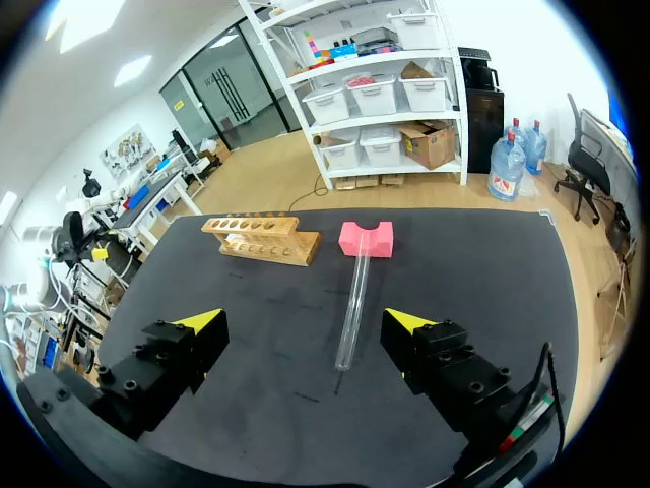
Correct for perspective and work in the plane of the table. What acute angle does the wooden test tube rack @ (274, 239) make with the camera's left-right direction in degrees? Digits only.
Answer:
15
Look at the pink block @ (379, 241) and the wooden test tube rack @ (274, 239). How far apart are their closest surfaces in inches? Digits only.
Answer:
2.0
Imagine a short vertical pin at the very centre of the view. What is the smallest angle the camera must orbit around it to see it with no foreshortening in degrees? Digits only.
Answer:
46
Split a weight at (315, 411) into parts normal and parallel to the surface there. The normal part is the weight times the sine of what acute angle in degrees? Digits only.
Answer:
90
